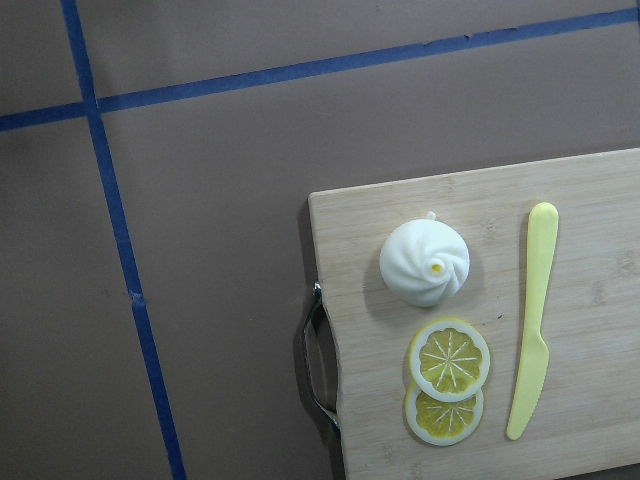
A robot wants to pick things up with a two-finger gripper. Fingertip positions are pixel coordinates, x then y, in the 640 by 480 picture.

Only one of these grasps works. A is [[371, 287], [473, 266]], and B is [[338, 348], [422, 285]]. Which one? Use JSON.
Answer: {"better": "A", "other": "finger_hits_object"}

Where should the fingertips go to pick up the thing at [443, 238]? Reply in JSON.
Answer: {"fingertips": [[395, 312], [445, 207]]}

